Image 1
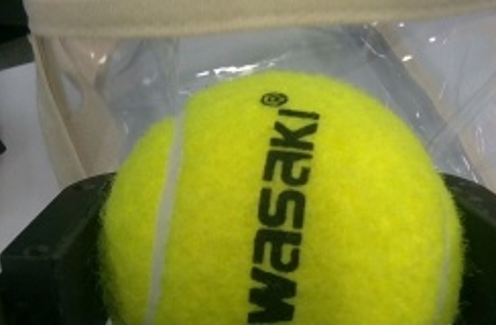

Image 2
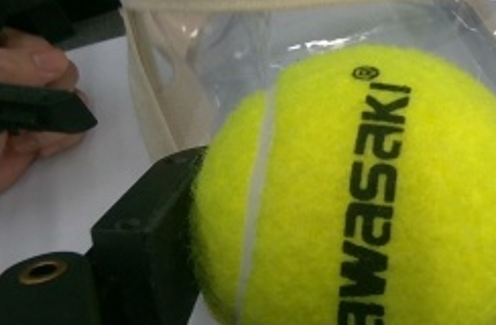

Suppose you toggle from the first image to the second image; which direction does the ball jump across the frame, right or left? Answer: Right.
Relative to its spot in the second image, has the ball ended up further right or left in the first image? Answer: Left.
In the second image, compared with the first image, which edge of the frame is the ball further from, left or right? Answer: Left.
